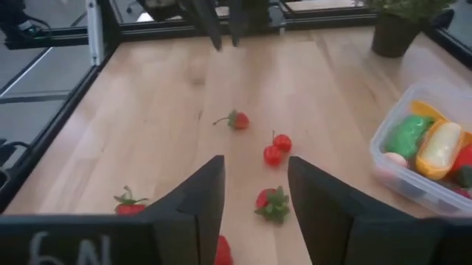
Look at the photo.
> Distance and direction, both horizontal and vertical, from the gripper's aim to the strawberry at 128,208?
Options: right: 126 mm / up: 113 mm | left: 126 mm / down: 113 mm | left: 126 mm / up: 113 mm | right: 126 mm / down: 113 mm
left: 126 mm / down: 113 mm
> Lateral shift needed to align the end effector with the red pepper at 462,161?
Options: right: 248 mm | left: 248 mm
right: 248 mm
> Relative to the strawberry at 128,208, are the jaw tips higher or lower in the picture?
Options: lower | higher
higher
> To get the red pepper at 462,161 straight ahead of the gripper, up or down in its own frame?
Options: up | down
down
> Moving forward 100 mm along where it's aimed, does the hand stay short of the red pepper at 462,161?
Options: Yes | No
Yes
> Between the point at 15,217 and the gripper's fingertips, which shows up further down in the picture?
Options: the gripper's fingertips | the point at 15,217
the point at 15,217
